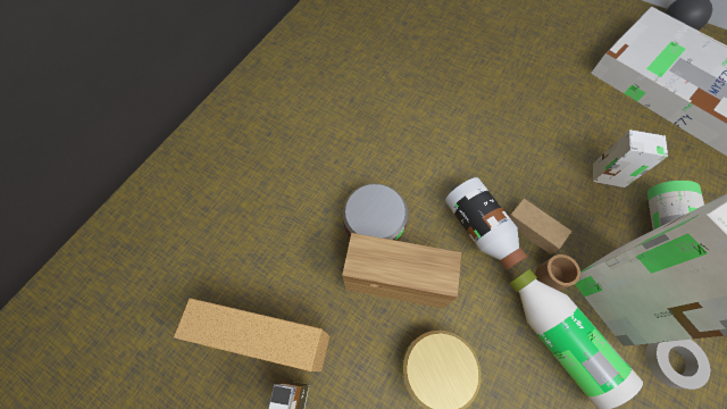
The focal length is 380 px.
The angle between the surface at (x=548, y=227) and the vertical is 90°.
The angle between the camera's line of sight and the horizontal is 66°.
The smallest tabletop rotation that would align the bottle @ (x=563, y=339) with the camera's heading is 32°.
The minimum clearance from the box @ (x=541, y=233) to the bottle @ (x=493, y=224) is 0.8 cm.
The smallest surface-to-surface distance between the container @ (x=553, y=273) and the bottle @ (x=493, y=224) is 2.3 cm.
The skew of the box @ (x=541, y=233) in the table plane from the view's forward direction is 47°.
